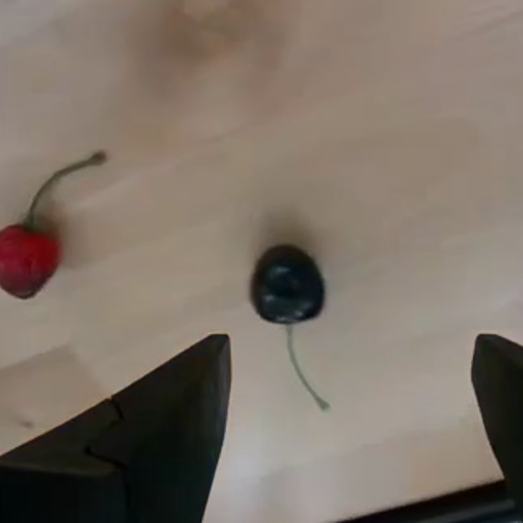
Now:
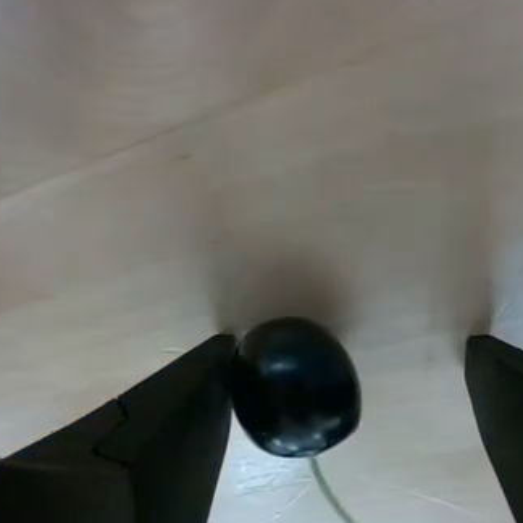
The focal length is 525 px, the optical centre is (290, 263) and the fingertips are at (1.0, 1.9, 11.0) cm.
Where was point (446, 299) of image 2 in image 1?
[368, 234]
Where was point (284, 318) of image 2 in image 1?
[281, 248]
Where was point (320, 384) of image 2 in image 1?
[298, 277]
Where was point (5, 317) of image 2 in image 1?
[111, 257]
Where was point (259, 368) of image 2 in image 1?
[266, 274]
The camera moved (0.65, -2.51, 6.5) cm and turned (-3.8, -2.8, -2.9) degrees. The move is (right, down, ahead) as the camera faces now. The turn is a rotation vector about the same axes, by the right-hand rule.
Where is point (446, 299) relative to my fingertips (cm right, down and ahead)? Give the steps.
In image 1: (368, 234)
Lens distortion: small
With the camera's turn undone = (368, 234) rotated by (3.8, 2.8, 2.9) degrees = (397, 203)
Parallax in y = 203 - 299 = -96 px
Pixels from centre = 203 - 263 = -60 px
Depth = (focal length * move down - pixels from centre * move ahead) / parallax = (525 * (-2.51) - (-60) * 6.5) / (-96) = (-1317.75 - (-390)) / (-96) = -927.75 / (-96) = 9.7 cm
Right of the camera = (x - centre x) * depth / focal length = (446 - 290) * 9.7 / 525 = 2.9 cm
Down from the camera = (y - centre y) * depth / focal length = (299 - 263) * 9.7 / 525 = 0.7 cm
From the fingertips = (right, down, depth) - fingertips = (2.9, 0.7, 9.7) - (1.0, 1.9, 11.0) = (1.9, -1.2, -1.3) cm
Between the fingers? maybe
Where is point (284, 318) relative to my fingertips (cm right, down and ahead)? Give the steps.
In image 1: (281, 248)
Lens distortion: small
With the camera's turn undone = (281, 248) rotated by (3.8, 2.8, 2.9) degrees = (308, 213)
Parallax in y = 213 - 318 = -105 px
Pixels from centre = 213 - 263 = -50 px
Depth = (focal length * move down - pixels from centre * move ahead) / parallax = (525 * (-2.51) - (-50) * 6.5) / (-105) = (-1317.75 - (-325)) / (-105) = -992.75 / (-105) = 9.5 cm
Right of the camera = (x - centre x) * depth / focal length = (284 - 290) * 9.5 / 525 = -0.1 cm
Down from the camera = (y - centre y) * depth / focal length = (318 - 263) * 9.5 / 525 = 1.0 cm
From the fingertips = (right, down, depth) - fingertips = (-0.1, 1.0, 9.5) - (1.0, 1.9, 11.0) = (-1.1, -0.9, -1.5) cm
Between the fingers? maybe
